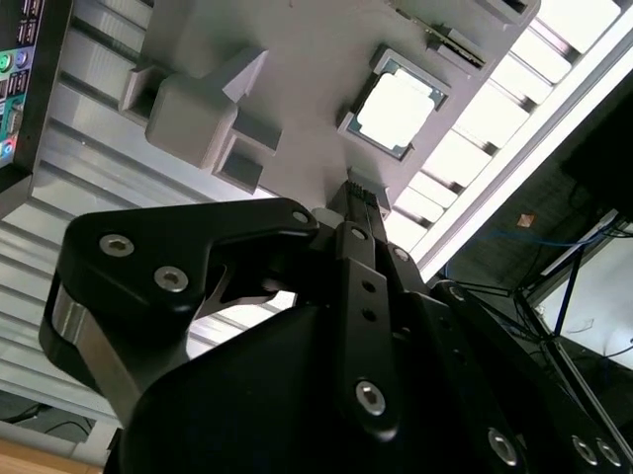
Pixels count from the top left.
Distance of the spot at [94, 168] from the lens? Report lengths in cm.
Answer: 31.9
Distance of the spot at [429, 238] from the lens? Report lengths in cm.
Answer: 35.0
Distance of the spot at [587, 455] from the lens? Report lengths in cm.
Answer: 7.8
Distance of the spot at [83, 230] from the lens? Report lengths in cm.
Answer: 7.8
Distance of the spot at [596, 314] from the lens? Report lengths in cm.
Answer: 132.3
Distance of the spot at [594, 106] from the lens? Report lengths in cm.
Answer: 28.6
